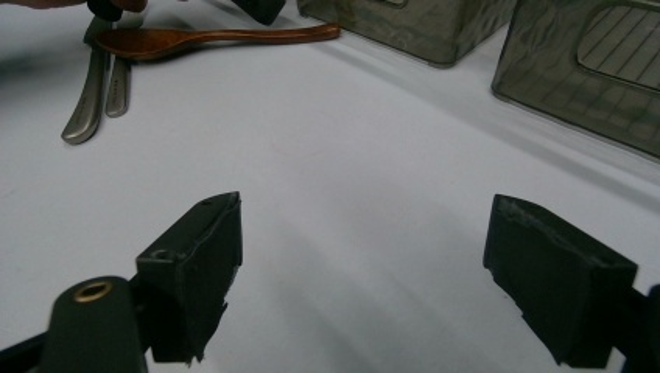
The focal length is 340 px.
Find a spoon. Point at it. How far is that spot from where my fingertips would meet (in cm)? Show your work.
Where the fingertips would meet: pixel (356, 206), depth ~ 11.2 cm
Spoon: pixel (207, 36), depth ~ 25.5 cm
Ahead = object depth - fingertip depth = 25.5 - 11.2 = 14.3 cm
Right of the fingertips ~ -10.1 cm
Down from the fingertips ~ -12.0 cm
Straight-line distance = sqrt(ahead**2 + right**2 + down**2) = sqrt(14.3**2 + (-10.1)**2 + (-12.0)**2) = 21.2 cm
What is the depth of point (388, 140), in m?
0.180
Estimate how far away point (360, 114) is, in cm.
19.6
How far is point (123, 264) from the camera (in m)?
0.147
